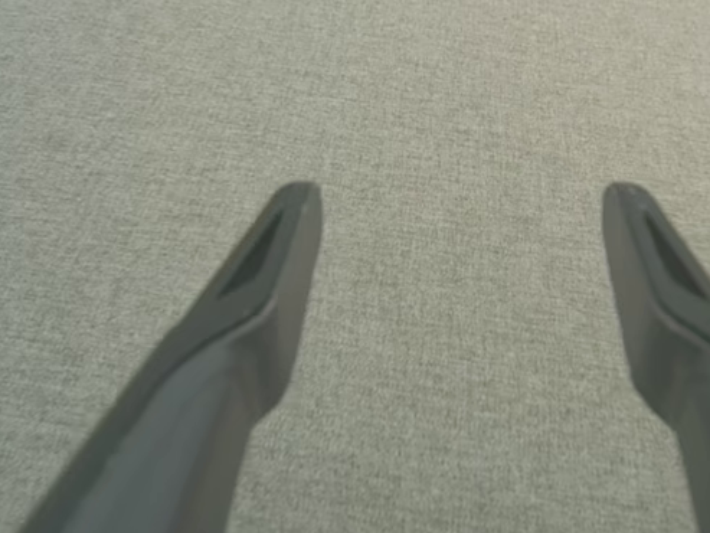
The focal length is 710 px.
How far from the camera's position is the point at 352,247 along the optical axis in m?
0.214

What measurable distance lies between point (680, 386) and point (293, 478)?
0.390ft

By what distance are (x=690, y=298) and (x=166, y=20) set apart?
0.255 meters

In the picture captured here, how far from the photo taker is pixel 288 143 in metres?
0.238

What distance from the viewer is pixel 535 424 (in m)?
0.187

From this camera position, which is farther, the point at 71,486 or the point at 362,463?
the point at 362,463

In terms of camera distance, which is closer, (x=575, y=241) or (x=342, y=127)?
(x=575, y=241)

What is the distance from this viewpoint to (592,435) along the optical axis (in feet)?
0.608

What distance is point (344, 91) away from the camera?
0.257 metres

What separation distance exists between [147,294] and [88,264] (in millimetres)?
20

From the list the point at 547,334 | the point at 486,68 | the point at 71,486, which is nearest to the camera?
the point at 71,486

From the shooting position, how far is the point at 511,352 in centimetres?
19.6

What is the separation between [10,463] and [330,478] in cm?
7.4

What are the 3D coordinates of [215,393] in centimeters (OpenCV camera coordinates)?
(-1.4, 1.3, 7.8)

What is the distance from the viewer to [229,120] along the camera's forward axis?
0.800ft

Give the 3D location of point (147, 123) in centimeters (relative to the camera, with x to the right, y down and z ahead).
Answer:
(-7.0, -5.0, 24.1)

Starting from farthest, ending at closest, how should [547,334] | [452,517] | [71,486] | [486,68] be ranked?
[486,68], [547,334], [452,517], [71,486]

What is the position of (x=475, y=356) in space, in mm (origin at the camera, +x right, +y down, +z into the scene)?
(34, 24, 196)

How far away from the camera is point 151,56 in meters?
0.264

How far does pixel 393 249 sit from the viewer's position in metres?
0.214

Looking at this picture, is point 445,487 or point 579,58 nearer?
point 445,487

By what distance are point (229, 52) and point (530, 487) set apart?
7.43 inches

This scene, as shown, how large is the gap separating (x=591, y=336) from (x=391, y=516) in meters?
0.075
